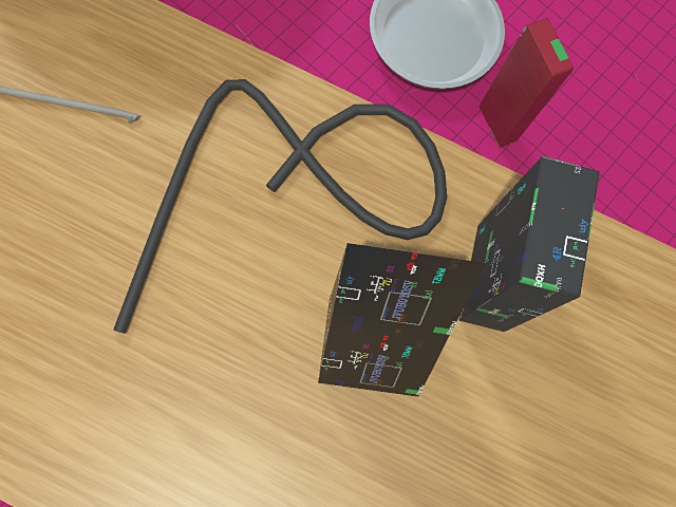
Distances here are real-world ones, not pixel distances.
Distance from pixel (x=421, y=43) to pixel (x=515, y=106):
75 millimeters
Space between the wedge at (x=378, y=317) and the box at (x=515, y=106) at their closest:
101 millimeters
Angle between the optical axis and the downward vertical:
15 deg
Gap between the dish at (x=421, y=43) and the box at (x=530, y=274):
74 millimeters
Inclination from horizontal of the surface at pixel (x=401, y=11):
0 deg
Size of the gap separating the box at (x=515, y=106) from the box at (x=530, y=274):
47 millimeters
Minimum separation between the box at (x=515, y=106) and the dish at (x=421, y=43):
10 millimeters
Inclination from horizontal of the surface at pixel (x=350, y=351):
69 deg
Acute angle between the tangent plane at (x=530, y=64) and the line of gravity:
0 deg
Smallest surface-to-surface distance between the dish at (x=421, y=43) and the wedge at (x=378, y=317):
119 millimeters
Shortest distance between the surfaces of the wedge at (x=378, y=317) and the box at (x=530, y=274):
16 millimeters
